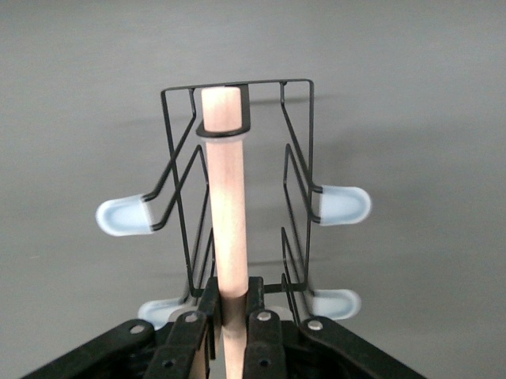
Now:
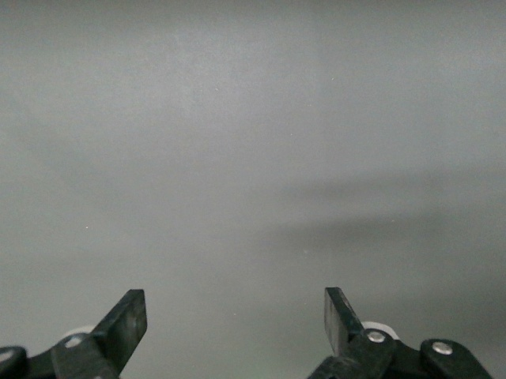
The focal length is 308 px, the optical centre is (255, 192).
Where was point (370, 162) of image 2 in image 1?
[377, 171]
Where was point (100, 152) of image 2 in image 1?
[42, 167]
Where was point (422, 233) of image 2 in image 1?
[435, 250]
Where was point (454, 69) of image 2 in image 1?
[484, 55]
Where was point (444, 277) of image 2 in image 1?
[458, 297]
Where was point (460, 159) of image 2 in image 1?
[484, 165]
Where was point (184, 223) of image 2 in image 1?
[155, 249]
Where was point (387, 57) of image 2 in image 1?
[402, 40]
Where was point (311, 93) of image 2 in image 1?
[305, 88]
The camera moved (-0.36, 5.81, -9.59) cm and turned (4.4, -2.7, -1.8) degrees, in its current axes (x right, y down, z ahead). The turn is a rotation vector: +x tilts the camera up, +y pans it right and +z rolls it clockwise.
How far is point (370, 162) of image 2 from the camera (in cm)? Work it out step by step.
In image 1: (377, 171)
Lens distortion: small
Corrected for the turn = (377, 171) rotated by (-4.4, 2.7, 1.8) degrees = (394, 199)
Disparity in y = 199 − 162 = 37 px
Pixels from centre = 199 − 192 = 7 px
Depth = (focal length × move down − pixels from centre × move ahead) ÷ disparity = (308 × 5.81 − 7 × (-9.59)) ÷ 37 = (1789.48 − (-67.13)) ÷ 37 = 1856.61 ÷ 37 = 50.2 cm
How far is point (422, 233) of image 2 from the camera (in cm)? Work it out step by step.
In image 1: (435, 250)
Lens distortion: small
Corrected for the turn = (435, 250) rotated by (-4.4, 2.7, 1.8) degrees = (456, 283)
Disparity in y = 283 − 233 = 50 px
Pixels from centre = 283 − 192 = 91 px
Depth = (focal length × move down − pixels from centre × move ahead) ÷ disparity = (308 × 5.81 − 91 × (-9.59)) ÷ 50 = (1789.48 − (-872.69)) ÷ 50 = 2662.17 ÷ 50 = 53.2 cm
